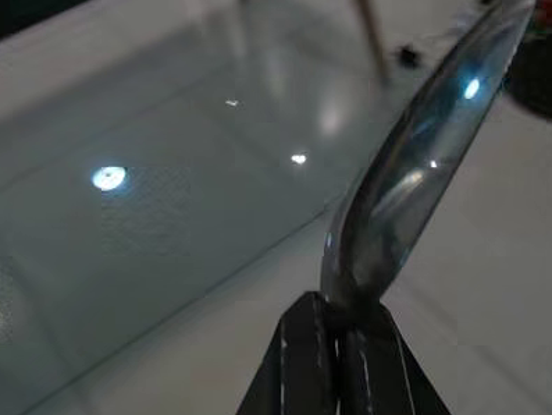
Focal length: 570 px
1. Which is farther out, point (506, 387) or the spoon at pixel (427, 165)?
Point (506, 387), I'd say.
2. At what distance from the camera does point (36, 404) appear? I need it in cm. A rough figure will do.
It's 92 cm away.
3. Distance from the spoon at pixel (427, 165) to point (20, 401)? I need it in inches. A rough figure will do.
Just about 40 in.
